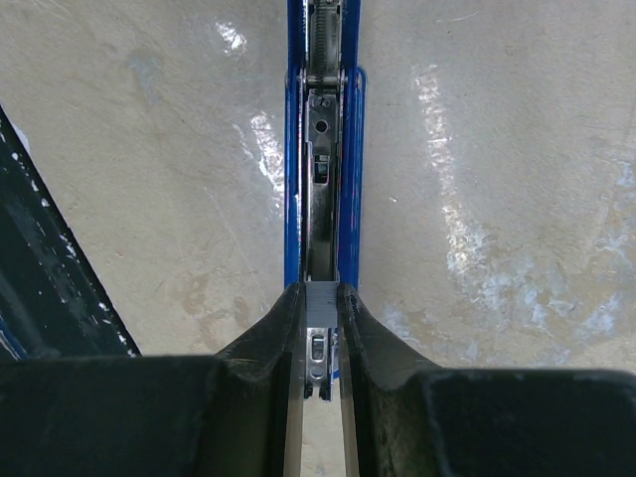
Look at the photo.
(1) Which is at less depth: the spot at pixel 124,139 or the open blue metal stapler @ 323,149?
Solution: The closer one is the open blue metal stapler @ 323,149.
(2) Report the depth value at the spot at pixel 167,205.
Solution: The spot at pixel 167,205 sits about 18.4 centimeters away.
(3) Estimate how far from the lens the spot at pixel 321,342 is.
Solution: It's 16.0 centimeters away.
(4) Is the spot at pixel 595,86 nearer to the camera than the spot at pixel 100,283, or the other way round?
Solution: The nearer one is the spot at pixel 595,86.
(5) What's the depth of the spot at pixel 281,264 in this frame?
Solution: Depth: 19.1 centimeters.
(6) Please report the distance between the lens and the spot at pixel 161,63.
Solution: About 16.0 centimeters.
